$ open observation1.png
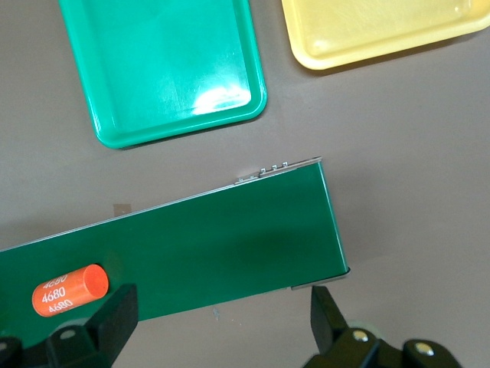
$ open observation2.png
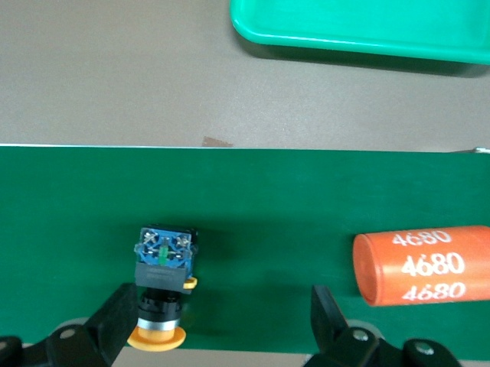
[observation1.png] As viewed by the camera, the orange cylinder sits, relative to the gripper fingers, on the left.
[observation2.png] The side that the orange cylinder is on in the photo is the right.
